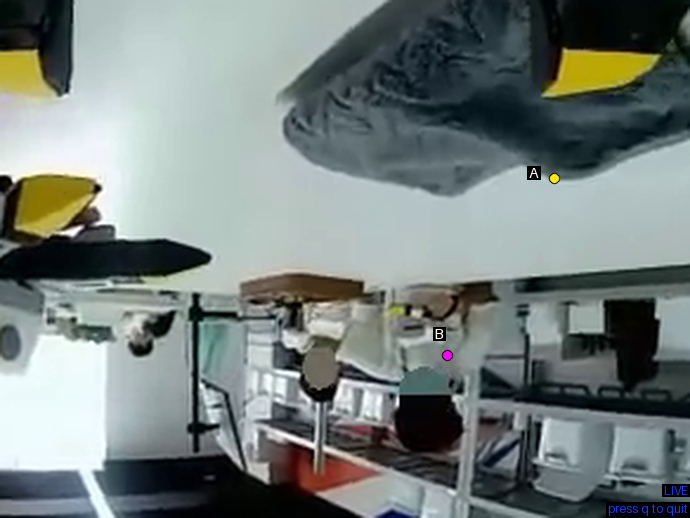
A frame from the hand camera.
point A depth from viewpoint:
0.30 m
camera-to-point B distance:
1.64 m
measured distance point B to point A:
1.41 m
